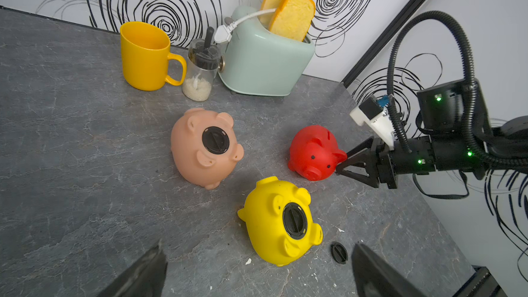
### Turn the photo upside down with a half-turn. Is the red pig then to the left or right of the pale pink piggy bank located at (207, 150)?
left

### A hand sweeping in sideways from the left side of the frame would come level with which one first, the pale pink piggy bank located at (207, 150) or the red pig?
the pale pink piggy bank

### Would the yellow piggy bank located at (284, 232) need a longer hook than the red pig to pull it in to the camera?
no

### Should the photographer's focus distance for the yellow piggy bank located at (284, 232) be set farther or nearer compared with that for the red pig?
nearer

